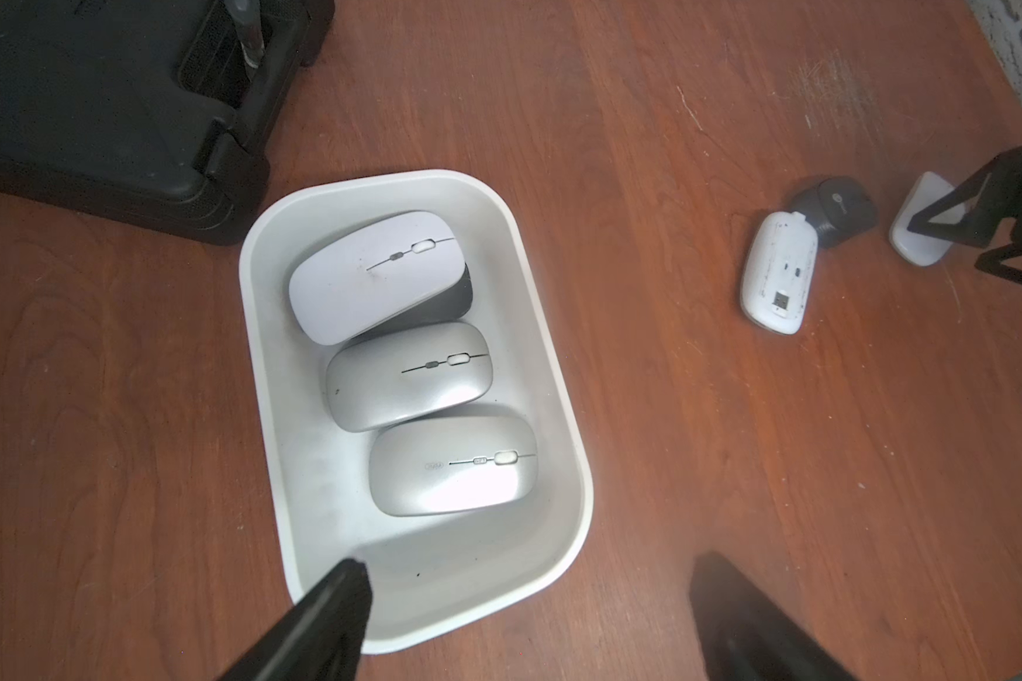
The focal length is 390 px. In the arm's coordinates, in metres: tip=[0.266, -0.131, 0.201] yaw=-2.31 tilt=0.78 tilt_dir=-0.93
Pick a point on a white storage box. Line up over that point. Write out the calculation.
White storage box: at (258, 324)
Where the gripper would land: (487, 506)
Error right in the picture ≈ -0.131 m
Error up in the picture ≈ 0.093 m
Picture right, in the arm's axes = (cos(yaw), sin(yaw)) = (cos(-2.31), sin(-2.31)) = (-0.674, -0.739)
Picture up, in the arm's axes = (-sin(yaw), cos(yaw)) = (0.739, -0.674)
Move = error right * picture right + error up * picture up = -0.131 * (-0.674, -0.739) + 0.093 * (0.739, -0.674) = (0.157, 0.034) m
New position = tip + move = (0.266, -0.131) + (0.157, 0.034) = (0.423, -0.097) m
Distance to move = sqrt(0.157^2 + 0.034^2) = 0.161 m
Already lined up (within 0.02 m)? 0.161 >= 0.02, so no
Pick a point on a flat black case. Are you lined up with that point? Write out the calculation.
Flat black case: at (103, 93)
Where the gripper would land: (487, 506)
Error right in the picture ≈ -0.236 m
Error up in the picture ≈ 0.223 m
Picture right, in the arm's axes = (cos(yaw), sin(yaw)) = (cos(-2.31), sin(-2.31)) = (-0.674, -0.739)
Picture up, in the arm's axes = (-sin(yaw), cos(yaw)) = (0.739, -0.674)
Move = error right * picture right + error up * picture up = -0.236 * (-0.674, -0.739) + 0.223 * (0.739, -0.674) = (0.324, 0.024) m
New position = tip + move = (0.266, -0.131) + (0.324, 0.024) = (0.590, -0.107) m
Distance to move = sqrt(0.324^2 + 0.024^2) = 0.325 m
Lined up (within 0.02 m)? 0.325 >= 0.02, so no
